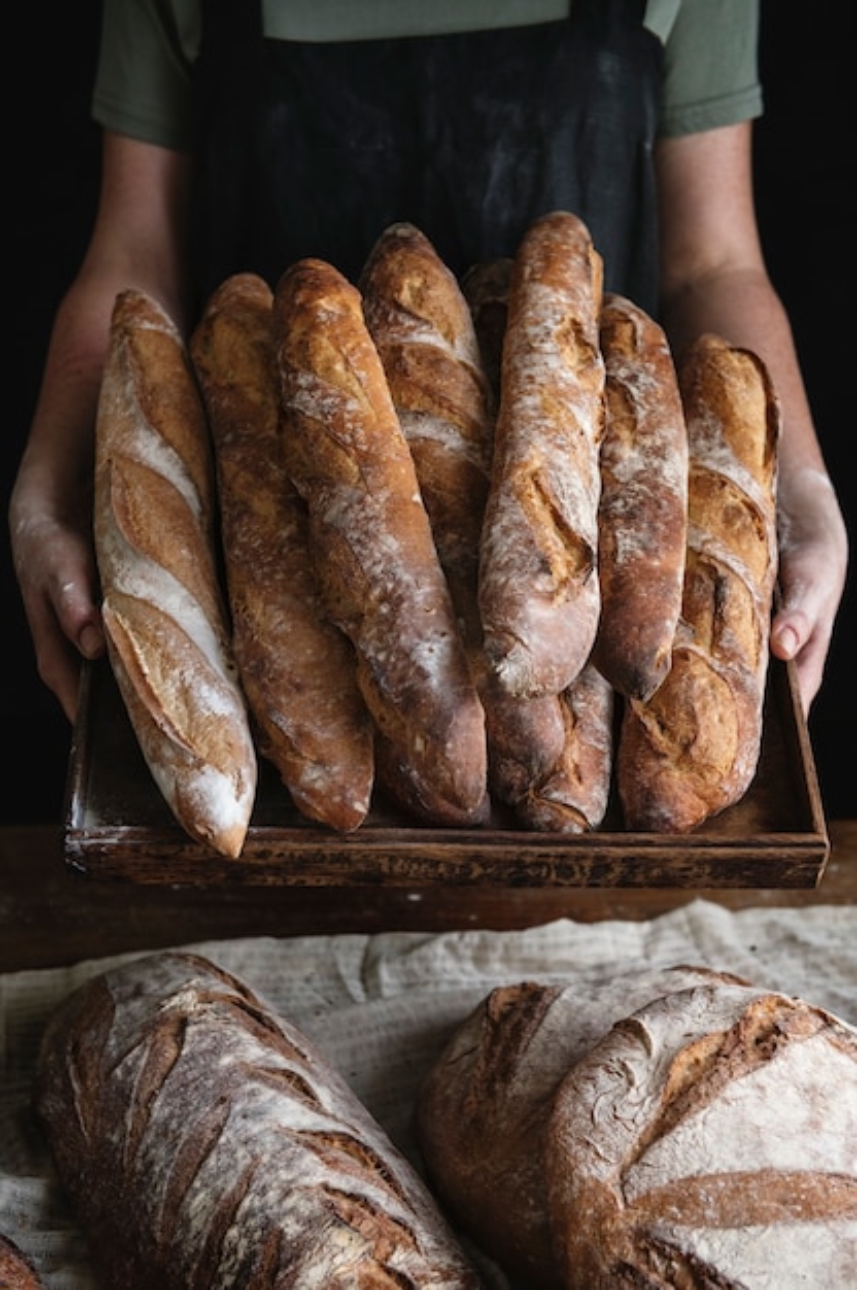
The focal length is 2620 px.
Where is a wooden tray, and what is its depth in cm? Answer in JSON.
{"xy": [435, 854], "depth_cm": 144.2}
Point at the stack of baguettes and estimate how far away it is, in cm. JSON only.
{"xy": [441, 547], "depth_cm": 149.9}
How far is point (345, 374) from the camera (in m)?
1.534
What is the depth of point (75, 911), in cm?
191.4
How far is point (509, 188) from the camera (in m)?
1.911
